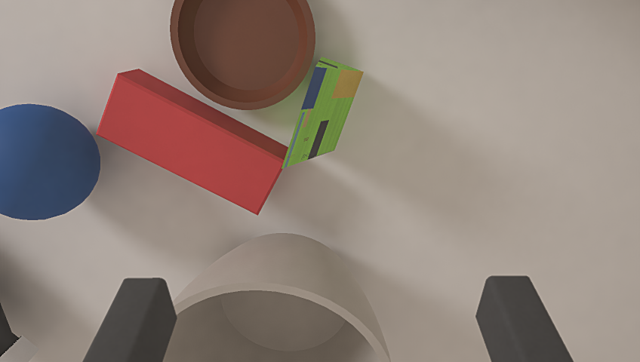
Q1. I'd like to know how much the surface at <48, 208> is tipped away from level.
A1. 51 deg.

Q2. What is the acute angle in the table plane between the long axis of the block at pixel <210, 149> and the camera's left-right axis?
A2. 28 deg.

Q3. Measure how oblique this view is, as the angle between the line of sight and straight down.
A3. 20 deg.

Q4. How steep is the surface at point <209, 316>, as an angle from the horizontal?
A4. 74 deg.

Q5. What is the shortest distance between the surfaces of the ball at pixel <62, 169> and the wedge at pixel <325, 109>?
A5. 3.8 in.

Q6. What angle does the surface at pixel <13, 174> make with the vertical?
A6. 67 deg.

